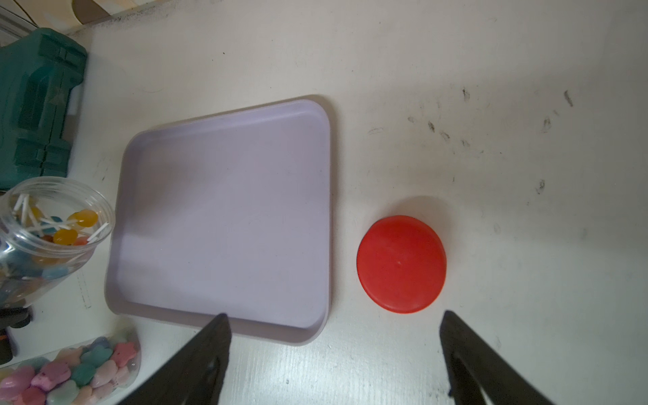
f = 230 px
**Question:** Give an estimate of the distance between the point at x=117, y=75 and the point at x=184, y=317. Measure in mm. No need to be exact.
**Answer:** 391 millimeters

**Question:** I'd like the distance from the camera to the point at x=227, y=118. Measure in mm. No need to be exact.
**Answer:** 269 millimeters

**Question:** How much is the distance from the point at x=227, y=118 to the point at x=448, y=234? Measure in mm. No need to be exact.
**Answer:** 261 millimeters

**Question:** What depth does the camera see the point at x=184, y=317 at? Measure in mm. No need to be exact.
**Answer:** 254 millimeters

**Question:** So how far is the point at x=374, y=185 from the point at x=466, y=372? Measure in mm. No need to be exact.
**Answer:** 150 millimeters

